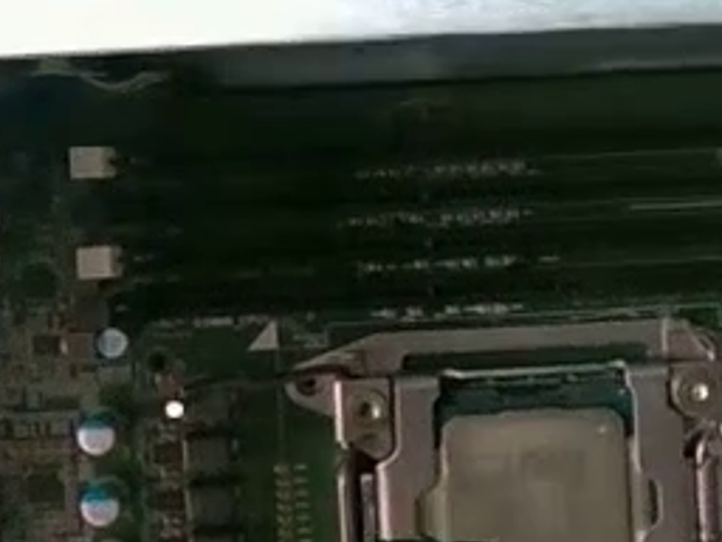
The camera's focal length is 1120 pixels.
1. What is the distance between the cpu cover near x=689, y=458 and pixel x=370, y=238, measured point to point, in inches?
3.2 inches.
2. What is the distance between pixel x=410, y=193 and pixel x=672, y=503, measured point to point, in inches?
3.4 inches.
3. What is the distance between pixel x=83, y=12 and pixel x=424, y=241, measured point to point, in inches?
6.1 inches.
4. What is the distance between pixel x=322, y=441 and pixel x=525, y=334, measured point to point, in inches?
1.9 inches.
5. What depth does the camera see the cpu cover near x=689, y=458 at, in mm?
242 millimetres.
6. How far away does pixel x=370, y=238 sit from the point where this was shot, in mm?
242 millimetres.
